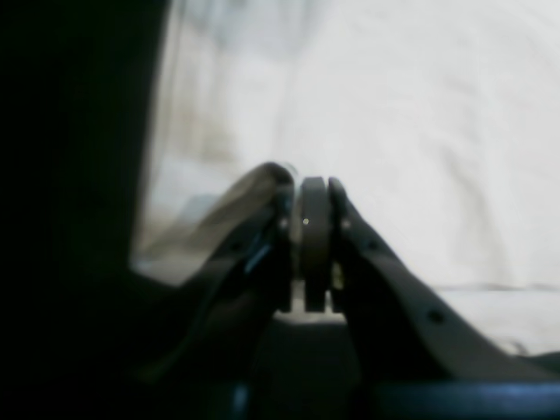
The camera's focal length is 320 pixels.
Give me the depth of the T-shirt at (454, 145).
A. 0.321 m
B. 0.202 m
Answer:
B. 0.202 m
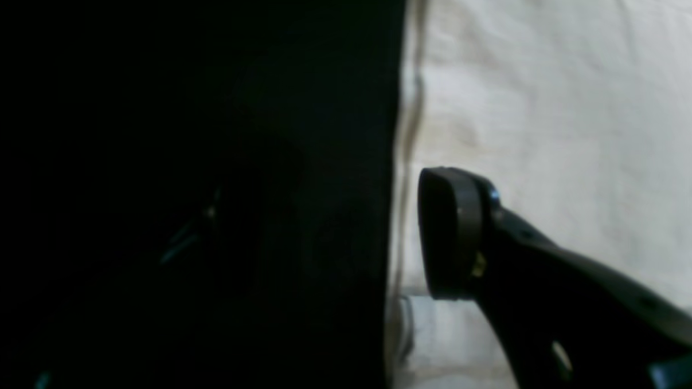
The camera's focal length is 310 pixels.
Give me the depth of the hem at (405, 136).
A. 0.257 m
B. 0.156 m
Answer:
B. 0.156 m
